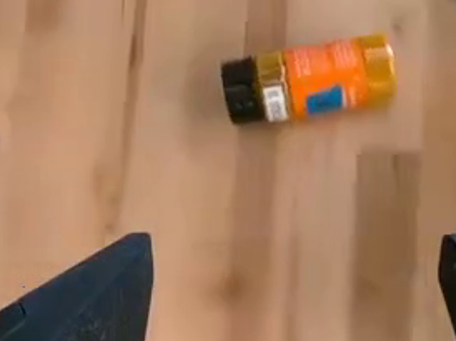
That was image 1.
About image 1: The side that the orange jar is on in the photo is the right.
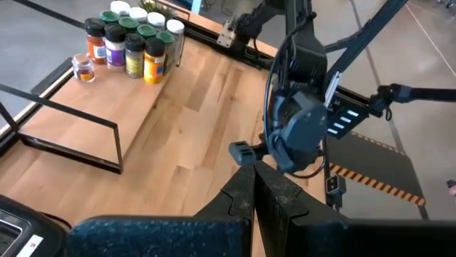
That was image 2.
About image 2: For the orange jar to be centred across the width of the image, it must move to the right.
